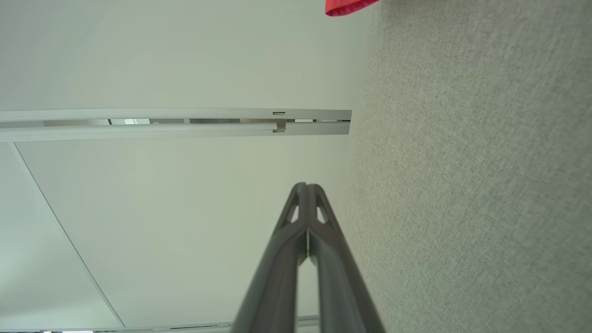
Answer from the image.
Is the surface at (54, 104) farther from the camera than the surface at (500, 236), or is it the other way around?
surface at (54, 104)
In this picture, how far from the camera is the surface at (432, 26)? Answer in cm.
19.3
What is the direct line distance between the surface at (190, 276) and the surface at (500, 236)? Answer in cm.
99.7
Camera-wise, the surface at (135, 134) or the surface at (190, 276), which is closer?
surface at (135, 134)
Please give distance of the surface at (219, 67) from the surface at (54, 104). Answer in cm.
41.4
